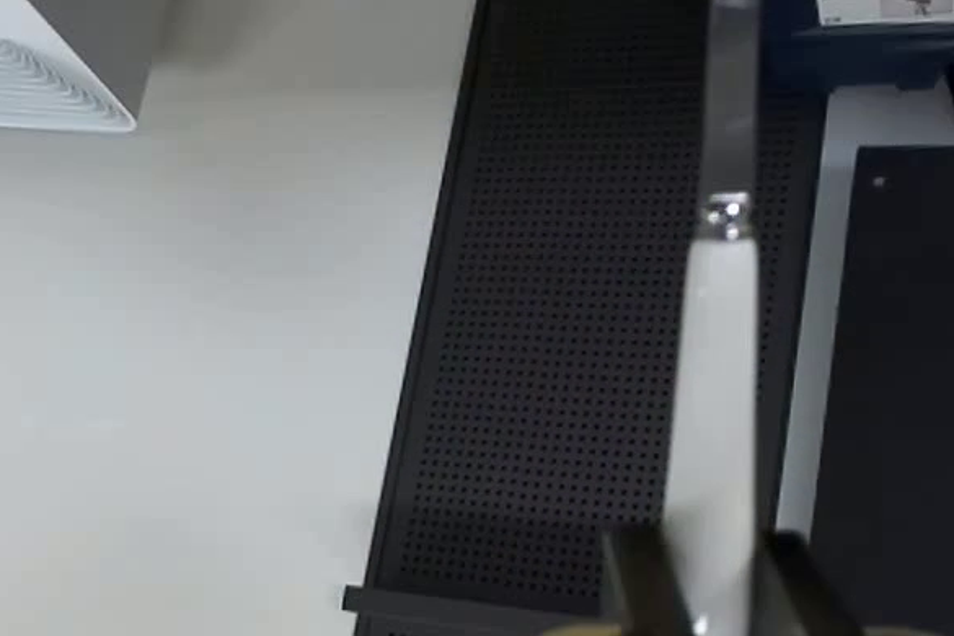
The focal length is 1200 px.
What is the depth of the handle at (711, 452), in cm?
15.9
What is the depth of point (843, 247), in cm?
89.7
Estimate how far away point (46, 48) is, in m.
1.048
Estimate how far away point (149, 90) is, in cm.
122.1
